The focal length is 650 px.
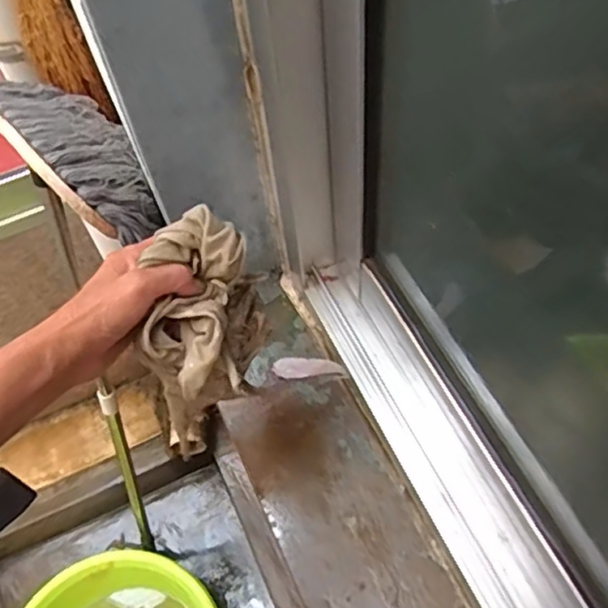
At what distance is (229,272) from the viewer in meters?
0.467

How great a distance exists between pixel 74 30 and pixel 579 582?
66.3 centimetres

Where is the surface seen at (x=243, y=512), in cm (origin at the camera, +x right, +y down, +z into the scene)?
(-12.3, 42.5, 132.5)

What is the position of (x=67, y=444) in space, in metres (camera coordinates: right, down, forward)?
(-0.502, 0.299, 1.380)

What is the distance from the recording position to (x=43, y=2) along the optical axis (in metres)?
0.616

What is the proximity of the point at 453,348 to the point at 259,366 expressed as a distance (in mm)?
188

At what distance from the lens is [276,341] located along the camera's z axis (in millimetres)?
650

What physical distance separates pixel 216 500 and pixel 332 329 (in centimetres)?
92.1

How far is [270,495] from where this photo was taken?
584 millimetres

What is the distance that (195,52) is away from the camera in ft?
1.484

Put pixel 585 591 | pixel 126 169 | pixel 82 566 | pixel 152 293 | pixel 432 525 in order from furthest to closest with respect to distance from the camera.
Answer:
1. pixel 82 566
2. pixel 126 169
3. pixel 432 525
4. pixel 585 591
5. pixel 152 293

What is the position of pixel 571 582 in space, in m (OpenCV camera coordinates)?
(0.201, 0.210, 0.490)

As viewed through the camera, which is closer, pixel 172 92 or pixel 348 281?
pixel 172 92

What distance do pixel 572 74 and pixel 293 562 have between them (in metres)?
0.473

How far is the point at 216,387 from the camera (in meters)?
0.477

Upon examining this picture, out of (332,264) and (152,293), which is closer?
(152,293)

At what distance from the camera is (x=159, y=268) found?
0.445 m

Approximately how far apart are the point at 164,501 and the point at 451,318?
0.997 metres

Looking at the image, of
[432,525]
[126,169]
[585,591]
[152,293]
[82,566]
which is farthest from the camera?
[82,566]

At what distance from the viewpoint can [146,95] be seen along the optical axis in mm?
466

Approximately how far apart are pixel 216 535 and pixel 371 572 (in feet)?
3.173

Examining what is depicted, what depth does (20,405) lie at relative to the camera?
16.04 inches

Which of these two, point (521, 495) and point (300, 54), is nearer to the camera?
point (300, 54)
